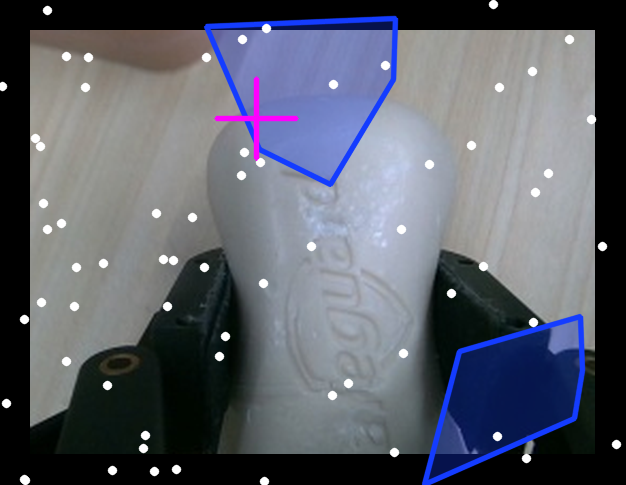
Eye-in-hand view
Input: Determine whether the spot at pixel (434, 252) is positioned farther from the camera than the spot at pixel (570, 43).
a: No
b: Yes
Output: a
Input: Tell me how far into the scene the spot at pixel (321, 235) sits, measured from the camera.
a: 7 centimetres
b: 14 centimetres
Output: a
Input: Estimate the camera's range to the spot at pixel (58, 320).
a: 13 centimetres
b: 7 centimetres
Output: a
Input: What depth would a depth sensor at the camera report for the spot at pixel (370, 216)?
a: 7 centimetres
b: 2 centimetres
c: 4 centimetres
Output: a
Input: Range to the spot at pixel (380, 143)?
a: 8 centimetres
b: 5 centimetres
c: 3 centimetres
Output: a
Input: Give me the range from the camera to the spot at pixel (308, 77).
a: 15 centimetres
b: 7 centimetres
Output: a
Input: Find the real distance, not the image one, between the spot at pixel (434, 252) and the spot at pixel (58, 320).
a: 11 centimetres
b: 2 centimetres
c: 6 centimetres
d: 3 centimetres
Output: a
